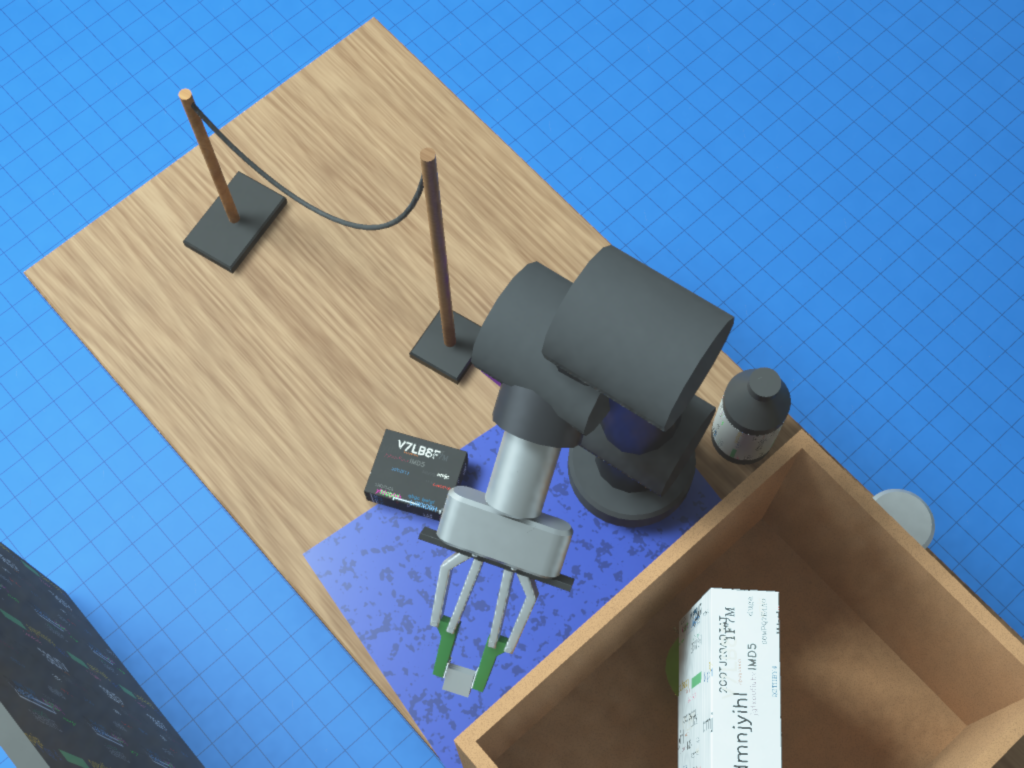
> depth from camera for the bottle at (750, 415)
1.33 m.
> depth from camera for the box at (414, 474)
1.40 m.
> depth from camera for the block at (458, 680)
1.18 m.
> depth from camera for the surface at (186, 177)
1.57 m.
> depth from camera for the surface at (1017, 610)
2.22 m.
> depth from camera for the surface at (1021, 627)
2.21 m.
